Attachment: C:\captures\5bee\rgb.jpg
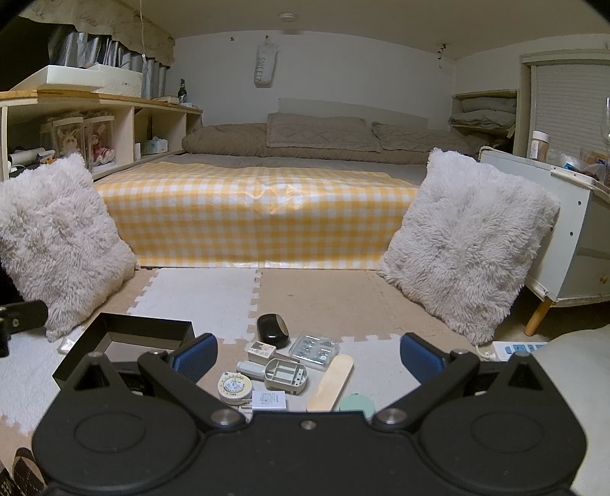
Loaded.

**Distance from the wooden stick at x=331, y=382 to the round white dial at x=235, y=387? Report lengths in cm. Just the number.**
14.5

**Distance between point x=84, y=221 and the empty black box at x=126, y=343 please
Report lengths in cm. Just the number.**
30.9

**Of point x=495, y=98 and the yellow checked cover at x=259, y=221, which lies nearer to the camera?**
yellow checked cover at x=259, y=221

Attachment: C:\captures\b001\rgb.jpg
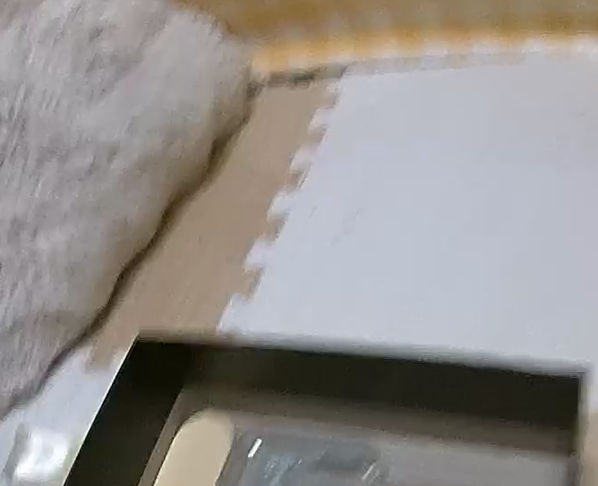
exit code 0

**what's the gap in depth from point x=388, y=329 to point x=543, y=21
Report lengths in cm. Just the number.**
12.4

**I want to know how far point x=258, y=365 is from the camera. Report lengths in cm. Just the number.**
29.0

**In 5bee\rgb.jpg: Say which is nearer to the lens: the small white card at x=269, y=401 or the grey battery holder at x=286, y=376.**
small white card

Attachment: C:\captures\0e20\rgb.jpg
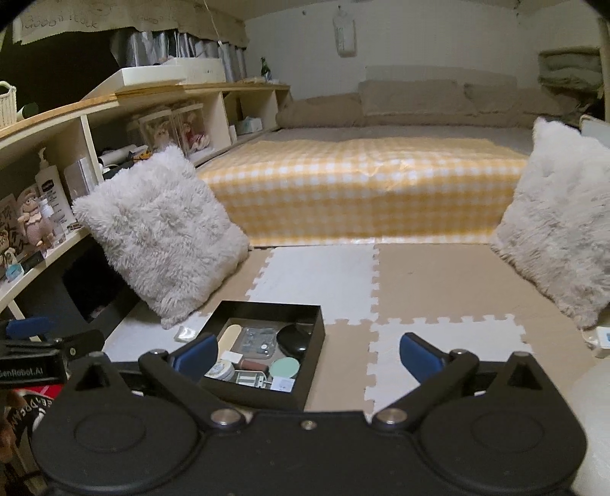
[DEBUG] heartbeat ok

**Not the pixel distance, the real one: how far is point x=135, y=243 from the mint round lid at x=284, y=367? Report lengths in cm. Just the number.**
39.7

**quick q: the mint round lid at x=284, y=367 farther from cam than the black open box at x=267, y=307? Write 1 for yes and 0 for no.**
0

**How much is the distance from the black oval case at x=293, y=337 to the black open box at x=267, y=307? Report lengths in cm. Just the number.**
7.6

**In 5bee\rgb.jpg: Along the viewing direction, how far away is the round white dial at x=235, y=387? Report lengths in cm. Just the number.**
37.6

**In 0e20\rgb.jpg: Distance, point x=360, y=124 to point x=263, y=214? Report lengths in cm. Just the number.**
111.5

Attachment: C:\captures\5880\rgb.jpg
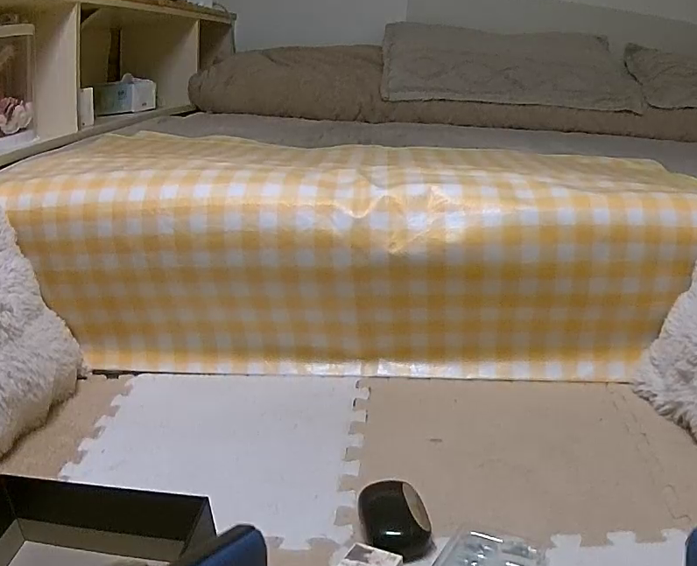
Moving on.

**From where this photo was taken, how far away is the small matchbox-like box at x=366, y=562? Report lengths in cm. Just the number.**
43.8

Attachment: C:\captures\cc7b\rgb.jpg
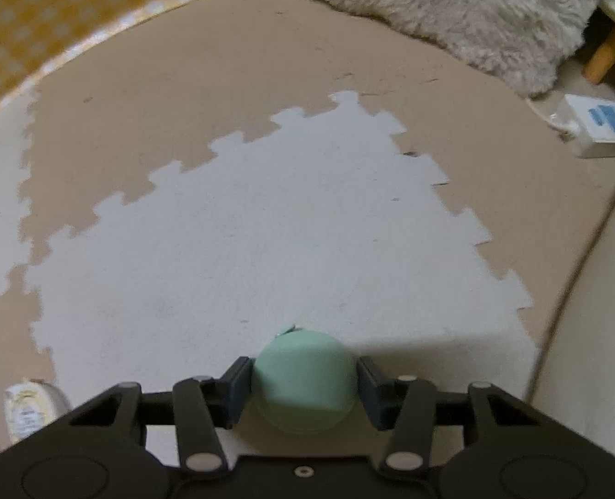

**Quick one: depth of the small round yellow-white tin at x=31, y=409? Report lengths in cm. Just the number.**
13.9

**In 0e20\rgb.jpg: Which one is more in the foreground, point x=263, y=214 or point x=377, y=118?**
point x=263, y=214

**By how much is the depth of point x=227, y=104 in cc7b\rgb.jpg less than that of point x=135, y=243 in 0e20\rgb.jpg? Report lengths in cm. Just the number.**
27.2

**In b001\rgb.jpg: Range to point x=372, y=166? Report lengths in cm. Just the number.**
44.5

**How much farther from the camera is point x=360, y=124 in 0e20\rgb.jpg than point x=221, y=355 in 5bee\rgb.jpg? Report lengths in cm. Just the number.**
107.4

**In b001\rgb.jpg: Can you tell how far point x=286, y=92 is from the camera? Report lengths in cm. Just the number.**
55.6

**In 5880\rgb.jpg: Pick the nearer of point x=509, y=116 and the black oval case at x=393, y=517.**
black oval case at x=393, y=517

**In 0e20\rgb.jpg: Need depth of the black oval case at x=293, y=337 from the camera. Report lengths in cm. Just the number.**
47.6

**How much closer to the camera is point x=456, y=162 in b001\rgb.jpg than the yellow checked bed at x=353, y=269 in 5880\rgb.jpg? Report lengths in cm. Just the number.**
27.7

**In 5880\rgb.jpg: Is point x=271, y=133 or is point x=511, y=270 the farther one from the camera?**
point x=271, y=133

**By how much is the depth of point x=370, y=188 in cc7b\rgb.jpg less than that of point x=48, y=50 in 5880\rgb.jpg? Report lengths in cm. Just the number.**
87.5

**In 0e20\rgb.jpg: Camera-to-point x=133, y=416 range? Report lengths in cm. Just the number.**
4.8

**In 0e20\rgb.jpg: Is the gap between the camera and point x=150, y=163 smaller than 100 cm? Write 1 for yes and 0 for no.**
1

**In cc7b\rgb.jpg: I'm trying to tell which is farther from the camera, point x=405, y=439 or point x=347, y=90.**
point x=347, y=90

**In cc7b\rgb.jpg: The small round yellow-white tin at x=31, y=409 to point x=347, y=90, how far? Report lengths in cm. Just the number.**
31.3

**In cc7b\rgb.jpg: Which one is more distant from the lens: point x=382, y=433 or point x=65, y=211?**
point x=65, y=211

